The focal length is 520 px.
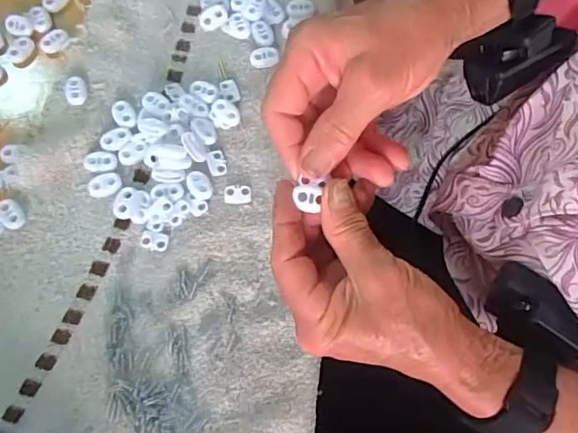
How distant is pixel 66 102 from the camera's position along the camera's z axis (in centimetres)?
38.0

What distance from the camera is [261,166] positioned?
0.369 metres

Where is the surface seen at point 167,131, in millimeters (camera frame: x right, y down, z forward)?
(-85, -59, 363)

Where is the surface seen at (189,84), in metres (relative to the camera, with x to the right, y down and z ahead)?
(-0.073, -0.097, 0.384)

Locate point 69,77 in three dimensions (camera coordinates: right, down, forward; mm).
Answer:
(-162, -103, 383)

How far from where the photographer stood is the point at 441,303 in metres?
0.273

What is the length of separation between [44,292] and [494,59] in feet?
1.067

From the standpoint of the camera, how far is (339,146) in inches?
11.03

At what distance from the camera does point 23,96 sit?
1.268 feet

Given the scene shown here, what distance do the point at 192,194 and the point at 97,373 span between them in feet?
0.422

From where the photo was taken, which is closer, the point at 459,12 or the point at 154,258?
the point at 459,12

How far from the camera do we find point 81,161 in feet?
1.195

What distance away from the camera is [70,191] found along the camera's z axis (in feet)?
1.181

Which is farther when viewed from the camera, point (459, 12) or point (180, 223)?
point (180, 223)

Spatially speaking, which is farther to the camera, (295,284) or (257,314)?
(257,314)

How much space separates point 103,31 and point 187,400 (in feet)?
0.918

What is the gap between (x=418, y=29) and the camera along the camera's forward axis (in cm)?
27.0

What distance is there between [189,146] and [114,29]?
12.3 cm

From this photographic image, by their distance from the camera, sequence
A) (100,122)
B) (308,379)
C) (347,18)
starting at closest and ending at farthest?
(347,18), (308,379), (100,122)

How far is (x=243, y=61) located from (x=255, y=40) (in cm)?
1.9

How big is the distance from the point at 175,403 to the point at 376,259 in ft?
0.508

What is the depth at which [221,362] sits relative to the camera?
32.7 centimetres

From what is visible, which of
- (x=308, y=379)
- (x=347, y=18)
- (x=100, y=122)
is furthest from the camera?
(x=100, y=122)
